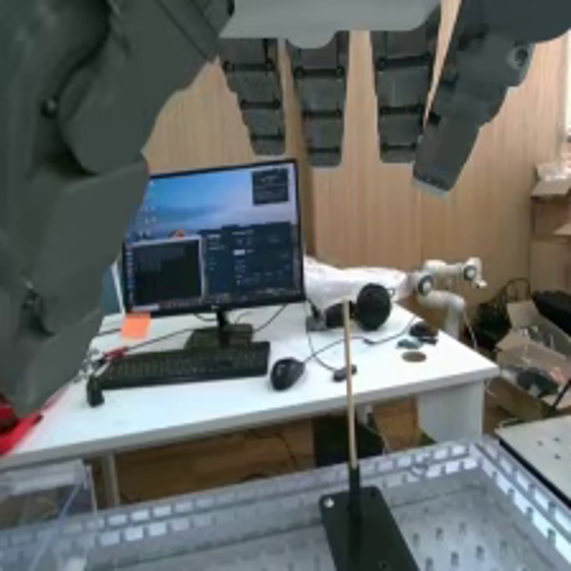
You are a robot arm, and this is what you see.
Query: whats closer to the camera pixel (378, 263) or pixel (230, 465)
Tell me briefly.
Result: Pretty sure it's pixel (230, 465).
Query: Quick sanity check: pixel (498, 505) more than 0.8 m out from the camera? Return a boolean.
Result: false
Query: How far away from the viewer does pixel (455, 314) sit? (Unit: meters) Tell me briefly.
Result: Around 2.61 m.
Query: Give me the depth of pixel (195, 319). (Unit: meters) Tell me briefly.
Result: About 1.28 m.
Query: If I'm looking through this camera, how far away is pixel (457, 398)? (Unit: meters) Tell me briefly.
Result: Maybe 0.79 m.
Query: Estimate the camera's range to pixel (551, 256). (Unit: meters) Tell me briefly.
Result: Pixel (551, 256) sits about 2.84 m away.
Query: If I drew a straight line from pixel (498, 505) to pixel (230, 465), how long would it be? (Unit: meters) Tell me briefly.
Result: Straight line: 1.72 m.
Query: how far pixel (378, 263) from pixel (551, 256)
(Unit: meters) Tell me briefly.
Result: Close to 1.46 m.
